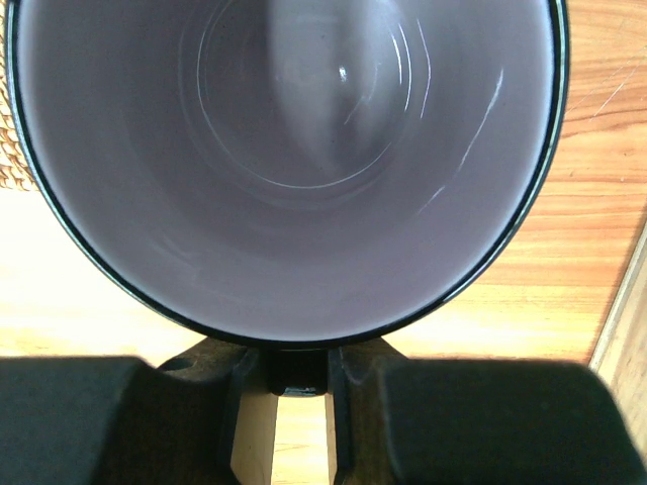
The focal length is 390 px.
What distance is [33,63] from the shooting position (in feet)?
0.24

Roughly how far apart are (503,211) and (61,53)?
96 millimetres

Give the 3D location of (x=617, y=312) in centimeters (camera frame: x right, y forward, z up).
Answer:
(14.6, 19.1, -3.6)

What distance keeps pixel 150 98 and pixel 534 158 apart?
9.7cm

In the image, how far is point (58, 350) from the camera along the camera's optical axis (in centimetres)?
20.4

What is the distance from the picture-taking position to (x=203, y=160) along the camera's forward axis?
12.4cm

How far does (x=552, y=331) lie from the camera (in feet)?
0.65

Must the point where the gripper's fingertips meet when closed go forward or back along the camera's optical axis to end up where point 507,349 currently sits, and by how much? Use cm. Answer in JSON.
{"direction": "forward", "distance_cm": 5.5}

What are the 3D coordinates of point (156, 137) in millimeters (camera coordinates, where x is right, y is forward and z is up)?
(-45, 107, 28)

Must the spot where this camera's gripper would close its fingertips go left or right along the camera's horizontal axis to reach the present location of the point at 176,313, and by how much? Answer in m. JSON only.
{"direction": "left", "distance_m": 0.024}

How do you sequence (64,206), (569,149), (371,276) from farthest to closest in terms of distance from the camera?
(569,149) → (371,276) → (64,206)

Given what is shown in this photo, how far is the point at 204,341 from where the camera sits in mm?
88

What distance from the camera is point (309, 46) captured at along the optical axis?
0.14 m

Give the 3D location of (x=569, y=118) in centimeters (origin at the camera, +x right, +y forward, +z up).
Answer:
(9.9, 15.5, 4.8)

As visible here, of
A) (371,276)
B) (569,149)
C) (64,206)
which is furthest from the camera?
(569,149)

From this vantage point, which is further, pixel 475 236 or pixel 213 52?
pixel 213 52

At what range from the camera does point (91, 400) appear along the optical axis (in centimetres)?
3.1

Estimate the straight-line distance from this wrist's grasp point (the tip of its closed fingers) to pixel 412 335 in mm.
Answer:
79

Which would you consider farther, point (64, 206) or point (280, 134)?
point (280, 134)

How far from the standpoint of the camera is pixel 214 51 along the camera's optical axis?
0.430 ft

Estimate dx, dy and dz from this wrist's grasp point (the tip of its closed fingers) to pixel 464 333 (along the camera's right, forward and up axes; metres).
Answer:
(0.080, 0.051, -0.028)

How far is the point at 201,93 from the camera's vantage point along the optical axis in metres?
0.13

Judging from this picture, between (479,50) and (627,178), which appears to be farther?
(627,178)

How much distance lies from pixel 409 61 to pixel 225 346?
0.357 ft

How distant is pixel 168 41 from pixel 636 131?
178 mm

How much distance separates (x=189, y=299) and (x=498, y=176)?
0.07 meters

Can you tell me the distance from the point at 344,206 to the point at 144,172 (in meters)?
0.06
